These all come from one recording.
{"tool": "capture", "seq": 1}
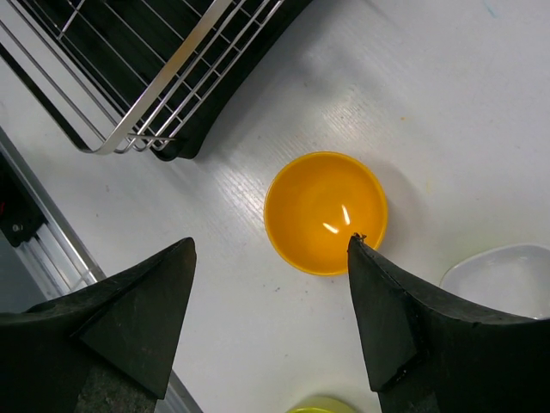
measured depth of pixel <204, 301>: 407 millimetres
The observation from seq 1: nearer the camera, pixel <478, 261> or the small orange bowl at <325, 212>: pixel <478, 261>
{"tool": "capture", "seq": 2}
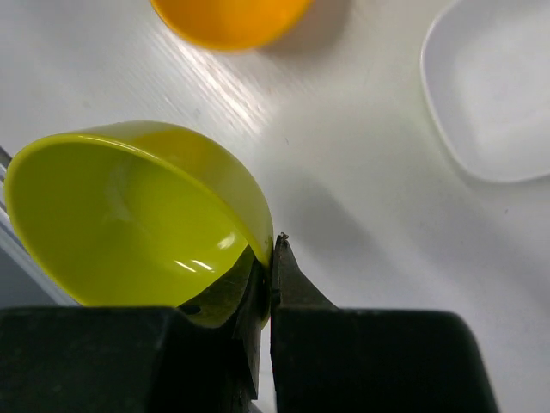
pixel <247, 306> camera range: 76 millimetres
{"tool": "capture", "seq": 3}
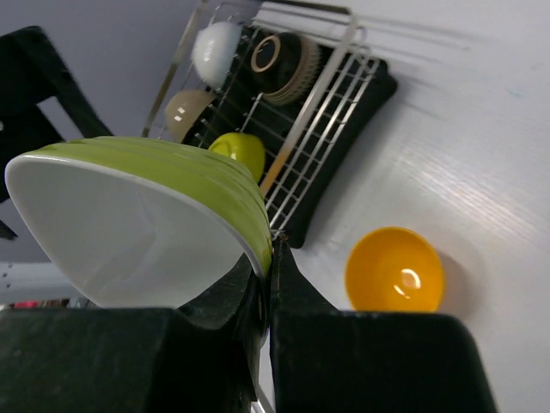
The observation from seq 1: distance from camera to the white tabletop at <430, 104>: 326 millimetres
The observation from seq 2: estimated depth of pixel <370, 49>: 221 millimetres
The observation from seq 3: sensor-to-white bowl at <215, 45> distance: 564 millimetres
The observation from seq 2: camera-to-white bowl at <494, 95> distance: 208 millimetres
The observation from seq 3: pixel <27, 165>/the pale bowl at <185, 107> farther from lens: the pale bowl at <185, 107>
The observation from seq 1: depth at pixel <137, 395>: 91 millimetres
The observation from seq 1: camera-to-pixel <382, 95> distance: 338 millimetres
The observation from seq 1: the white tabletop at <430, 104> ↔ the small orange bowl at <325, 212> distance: 145 millimetres
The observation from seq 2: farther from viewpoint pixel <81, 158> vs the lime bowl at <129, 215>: the lime bowl at <129, 215>
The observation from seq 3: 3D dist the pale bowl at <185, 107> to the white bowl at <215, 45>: 116 millimetres
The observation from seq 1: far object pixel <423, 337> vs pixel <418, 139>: pixel <418, 139>
